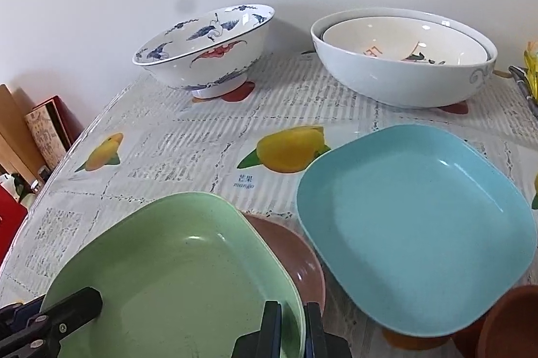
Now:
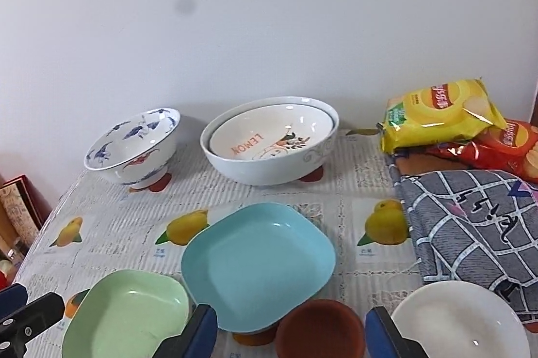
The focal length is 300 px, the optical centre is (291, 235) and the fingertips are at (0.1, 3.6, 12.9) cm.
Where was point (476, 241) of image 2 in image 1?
out of view
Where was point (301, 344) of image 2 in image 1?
[509, 355]
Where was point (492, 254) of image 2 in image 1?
out of view
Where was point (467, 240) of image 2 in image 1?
out of view
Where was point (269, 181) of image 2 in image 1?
[408, 101]
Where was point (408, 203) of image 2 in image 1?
out of view
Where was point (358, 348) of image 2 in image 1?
out of view
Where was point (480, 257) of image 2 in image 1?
out of view
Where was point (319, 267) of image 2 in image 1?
[519, 234]
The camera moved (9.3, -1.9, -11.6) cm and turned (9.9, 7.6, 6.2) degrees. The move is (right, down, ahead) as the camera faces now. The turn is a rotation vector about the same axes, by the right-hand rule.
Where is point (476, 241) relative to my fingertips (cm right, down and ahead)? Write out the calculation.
Same point in image 1: out of view, so can't triangulate
Depth ~ 22.6 cm
Right of the camera ~ 16.1 cm
Down from the camera ~ 0.5 cm
From the fingertips = (right, down, depth) - fingertips = (16.1, 0.5, 22.6) - (0.1, 3.6, 12.9) = (16.0, -3.1, 9.7) cm
Between the fingers? no
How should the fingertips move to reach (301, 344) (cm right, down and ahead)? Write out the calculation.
Same point in image 1: (509, 355)
Lens distortion: too large to triangulate
Depth ~ 23.5 cm
Right of the camera ~ 0.8 cm
Down from the camera ~ 9.0 cm
From the fingertips = (right, down, depth) - fingertips = (0.8, 9.0, 23.5) - (0.1, 3.6, 12.9) = (0.7, 5.4, 10.6) cm
Between the fingers? no
